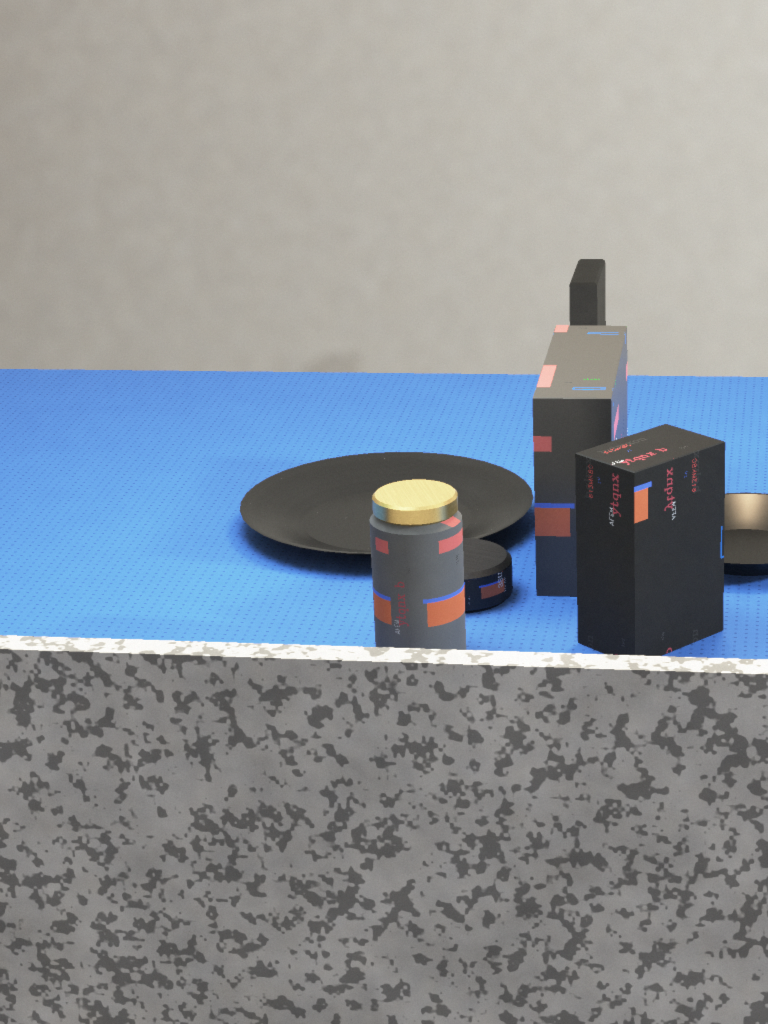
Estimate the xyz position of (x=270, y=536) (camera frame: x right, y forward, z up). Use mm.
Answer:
(-96, 1945, -21)

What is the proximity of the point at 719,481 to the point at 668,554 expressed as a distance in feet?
0.230

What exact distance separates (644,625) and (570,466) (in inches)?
6.40

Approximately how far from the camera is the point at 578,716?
1.318 meters

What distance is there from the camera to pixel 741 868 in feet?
4.377

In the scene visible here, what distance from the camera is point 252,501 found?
2035mm

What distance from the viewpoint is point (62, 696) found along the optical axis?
137.1 centimetres

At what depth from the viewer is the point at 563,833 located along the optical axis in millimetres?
1346

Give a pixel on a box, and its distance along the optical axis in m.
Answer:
(566, 427), 1.802 m

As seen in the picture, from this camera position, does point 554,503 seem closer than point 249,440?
Yes

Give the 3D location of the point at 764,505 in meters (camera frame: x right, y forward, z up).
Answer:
(0.328, 1.980, 0.006)

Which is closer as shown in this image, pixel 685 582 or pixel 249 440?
pixel 685 582

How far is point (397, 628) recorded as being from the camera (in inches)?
67.35

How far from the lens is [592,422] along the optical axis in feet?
5.897

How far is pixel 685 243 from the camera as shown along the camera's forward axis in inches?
172.62

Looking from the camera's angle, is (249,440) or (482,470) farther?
(249,440)

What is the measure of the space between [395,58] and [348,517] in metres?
2.592

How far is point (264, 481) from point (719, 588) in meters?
0.491
